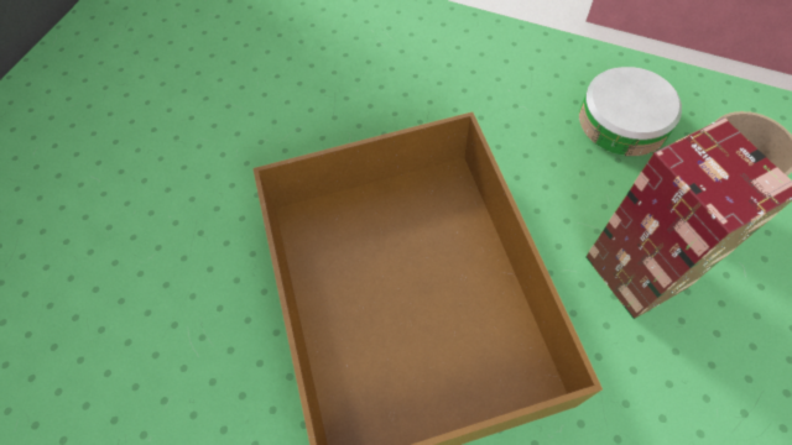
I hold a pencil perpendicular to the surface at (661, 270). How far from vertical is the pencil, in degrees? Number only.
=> 90
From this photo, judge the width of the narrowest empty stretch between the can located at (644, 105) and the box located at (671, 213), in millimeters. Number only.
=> 74
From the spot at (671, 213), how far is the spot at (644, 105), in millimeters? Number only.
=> 192
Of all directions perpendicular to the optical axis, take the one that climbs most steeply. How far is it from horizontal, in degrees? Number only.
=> 28
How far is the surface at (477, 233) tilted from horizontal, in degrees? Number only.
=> 0
